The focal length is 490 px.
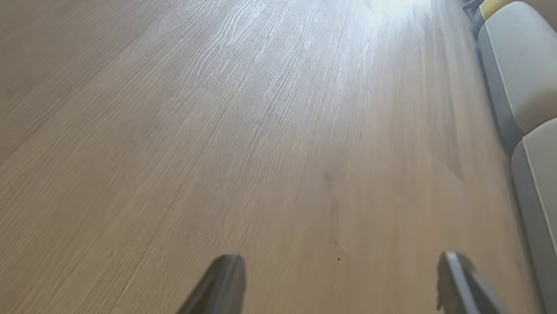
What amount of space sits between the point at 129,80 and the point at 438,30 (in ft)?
6.16

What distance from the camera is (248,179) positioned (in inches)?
33.54

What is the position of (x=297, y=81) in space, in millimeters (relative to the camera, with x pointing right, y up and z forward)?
(46, 174, 1161)

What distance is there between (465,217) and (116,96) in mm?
955

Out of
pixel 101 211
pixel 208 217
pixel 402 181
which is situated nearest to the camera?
pixel 101 211

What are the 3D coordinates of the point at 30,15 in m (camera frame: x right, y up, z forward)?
(-0.360, 0.204, 0.790)

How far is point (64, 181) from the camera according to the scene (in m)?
0.65

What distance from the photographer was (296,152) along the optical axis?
98.6 centimetres

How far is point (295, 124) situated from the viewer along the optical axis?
105.1 cm

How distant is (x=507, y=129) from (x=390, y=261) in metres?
1.23

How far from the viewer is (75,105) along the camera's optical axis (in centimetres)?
73.5

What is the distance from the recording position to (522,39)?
2.22 m

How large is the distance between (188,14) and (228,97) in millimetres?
213

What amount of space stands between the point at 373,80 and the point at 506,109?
85.6 centimetres

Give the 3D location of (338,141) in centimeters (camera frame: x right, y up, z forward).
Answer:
(13.8, 3.4, 111.7)

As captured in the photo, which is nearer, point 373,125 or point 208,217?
point 208,217

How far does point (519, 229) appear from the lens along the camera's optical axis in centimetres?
149.3

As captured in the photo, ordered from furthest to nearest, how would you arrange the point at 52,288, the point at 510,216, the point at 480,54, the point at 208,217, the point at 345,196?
the point at 480,54 → the point at 510,216 → the point at 345,196 → the point at 208,217 → the point at 52,288

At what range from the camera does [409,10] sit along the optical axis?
220.6 centimetres

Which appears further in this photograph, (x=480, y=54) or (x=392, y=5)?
(x=480, y=54)

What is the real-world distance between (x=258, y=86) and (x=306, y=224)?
334mm

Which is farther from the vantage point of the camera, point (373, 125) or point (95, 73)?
point (373, 125)

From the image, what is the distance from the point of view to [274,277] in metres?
0.74
